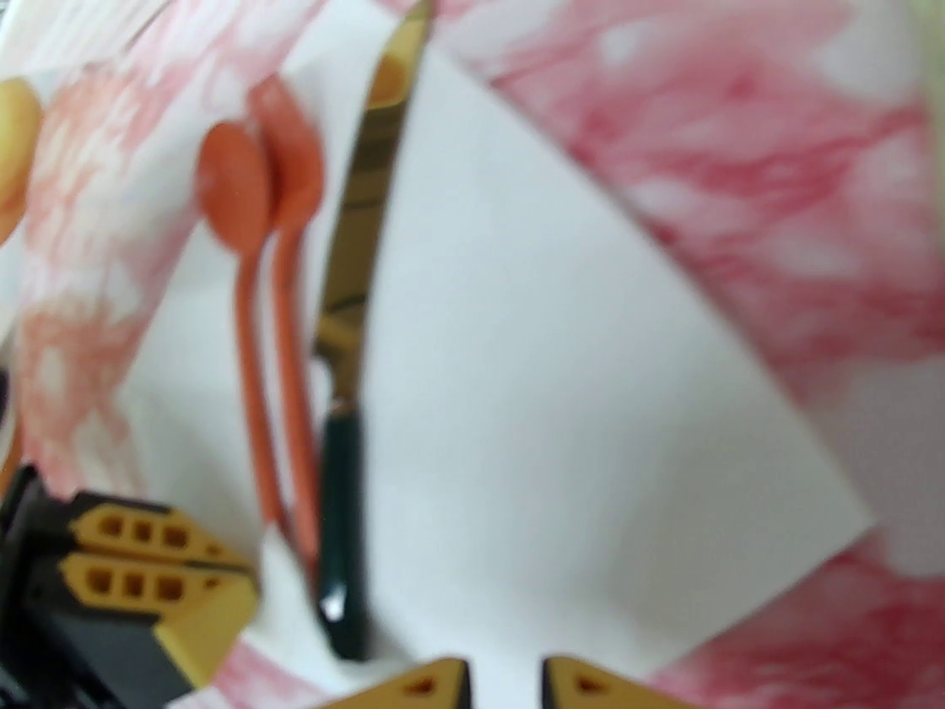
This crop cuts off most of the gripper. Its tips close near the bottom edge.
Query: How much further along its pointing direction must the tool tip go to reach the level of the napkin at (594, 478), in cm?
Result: 3.5
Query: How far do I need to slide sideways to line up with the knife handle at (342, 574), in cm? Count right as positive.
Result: -4.6
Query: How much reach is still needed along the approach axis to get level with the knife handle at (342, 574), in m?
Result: 0.047
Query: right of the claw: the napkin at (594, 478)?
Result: yes
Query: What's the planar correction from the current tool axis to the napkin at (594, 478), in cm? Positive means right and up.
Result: 1.5, 2.1
